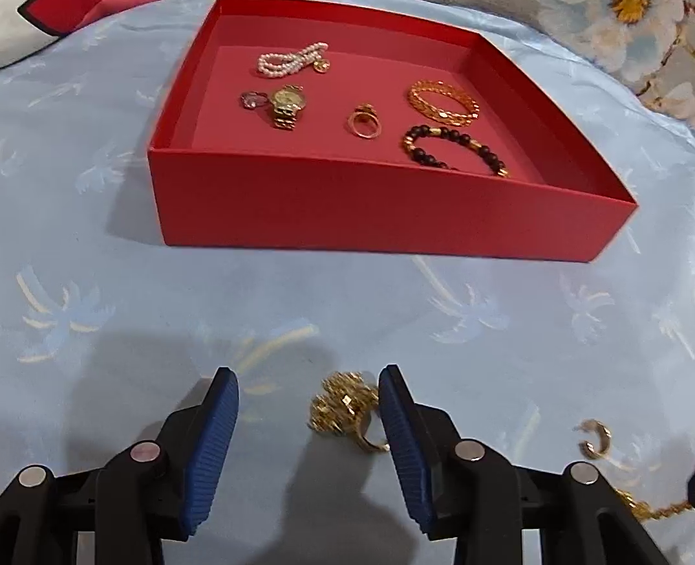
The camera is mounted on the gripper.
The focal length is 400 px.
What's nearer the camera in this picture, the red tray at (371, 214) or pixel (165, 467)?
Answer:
Pixel (165, 467).
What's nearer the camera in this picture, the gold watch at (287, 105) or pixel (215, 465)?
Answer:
Pixel (215, 465).
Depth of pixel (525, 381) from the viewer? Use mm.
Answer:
154 millimeters.
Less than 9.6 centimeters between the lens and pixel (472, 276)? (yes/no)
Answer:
No.
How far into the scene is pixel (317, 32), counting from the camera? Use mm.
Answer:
292 millimeters.
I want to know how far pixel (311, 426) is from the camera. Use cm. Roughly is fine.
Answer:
12 centimeters.
